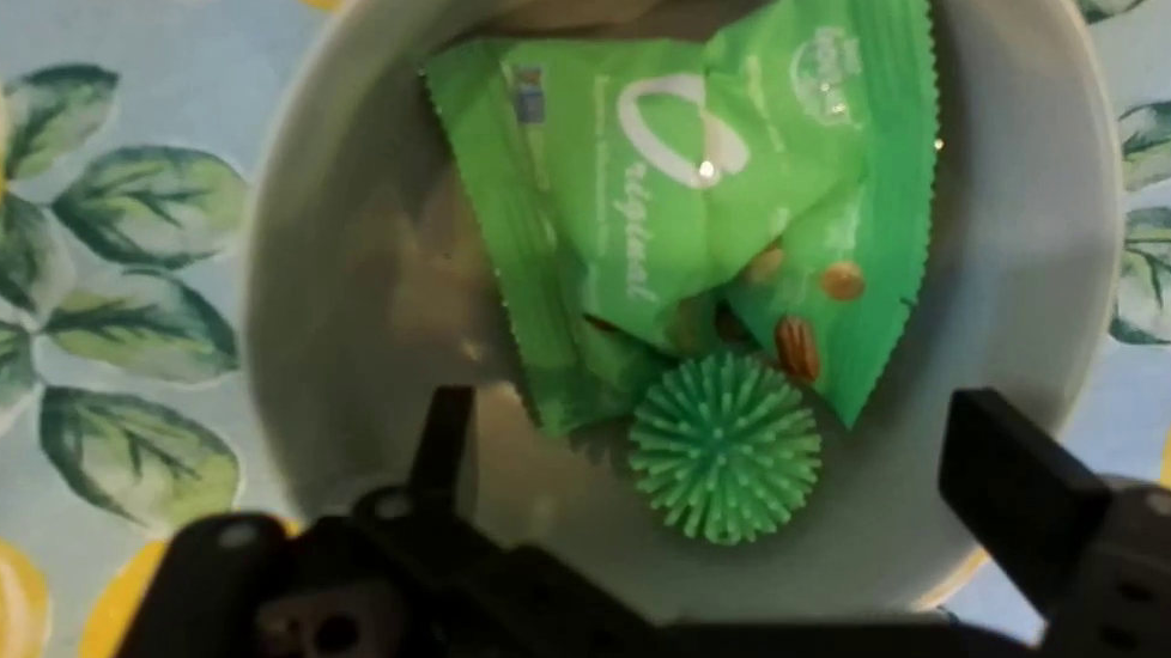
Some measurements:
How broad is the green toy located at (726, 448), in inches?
1.5 in or so.
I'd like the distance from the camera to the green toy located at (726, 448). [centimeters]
Maybe 17.1 cm.
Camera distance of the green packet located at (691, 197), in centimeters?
Around 15.9 cm.
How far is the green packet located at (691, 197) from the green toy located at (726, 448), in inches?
Roughly 2.0 in in a straight line.
